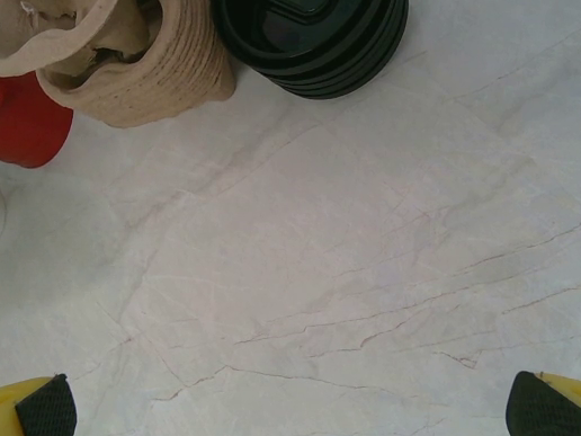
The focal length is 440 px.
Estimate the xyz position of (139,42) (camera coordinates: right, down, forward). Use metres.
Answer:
(-0.078, -0.090, 0.228)

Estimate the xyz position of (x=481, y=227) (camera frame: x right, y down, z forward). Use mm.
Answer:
(97, 5, 225)

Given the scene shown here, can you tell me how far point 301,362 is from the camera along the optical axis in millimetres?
258

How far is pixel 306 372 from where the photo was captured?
0.838ft

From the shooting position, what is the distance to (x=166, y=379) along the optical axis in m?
0.297

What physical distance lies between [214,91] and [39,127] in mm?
175

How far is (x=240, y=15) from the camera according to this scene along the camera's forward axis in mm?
227

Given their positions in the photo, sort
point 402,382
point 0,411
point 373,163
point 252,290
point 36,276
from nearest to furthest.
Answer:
point 0,411
point 402,382
point 373,163
point 252,290
point 36,276

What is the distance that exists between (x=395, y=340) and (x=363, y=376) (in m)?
0.028

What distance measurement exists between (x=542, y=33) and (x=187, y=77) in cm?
18.1

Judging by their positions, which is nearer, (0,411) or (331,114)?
(0,411)

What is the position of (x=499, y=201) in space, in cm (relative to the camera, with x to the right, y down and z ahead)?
(10.5, -0.8, 22.3)

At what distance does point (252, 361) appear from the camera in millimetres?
271

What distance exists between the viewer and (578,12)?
21.8 centimetres

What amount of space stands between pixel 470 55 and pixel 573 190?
87mm

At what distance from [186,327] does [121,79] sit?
161mm

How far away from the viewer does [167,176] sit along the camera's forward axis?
315 mm

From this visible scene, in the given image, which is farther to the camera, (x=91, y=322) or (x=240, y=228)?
(x=91, y=322)

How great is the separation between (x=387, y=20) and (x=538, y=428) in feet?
0.629

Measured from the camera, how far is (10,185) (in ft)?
1.283

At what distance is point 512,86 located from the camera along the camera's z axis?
22.7 centimetres

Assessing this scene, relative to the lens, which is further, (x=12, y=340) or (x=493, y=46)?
(x=12, y=340)

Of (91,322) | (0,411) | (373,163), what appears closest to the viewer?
(0,411)
